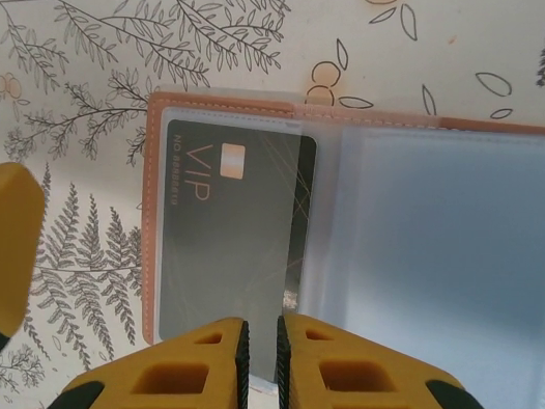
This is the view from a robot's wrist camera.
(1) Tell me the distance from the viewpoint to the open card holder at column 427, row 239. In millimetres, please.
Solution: 113 mm.
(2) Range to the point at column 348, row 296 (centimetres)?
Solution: 13 cm.
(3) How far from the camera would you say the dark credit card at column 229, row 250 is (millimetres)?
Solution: 141 mm.
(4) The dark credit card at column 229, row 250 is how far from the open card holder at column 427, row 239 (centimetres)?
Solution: 6 cm.
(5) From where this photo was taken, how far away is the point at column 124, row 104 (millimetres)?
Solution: 161 mm.
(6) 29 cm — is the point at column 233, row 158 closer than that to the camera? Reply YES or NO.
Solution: YES.
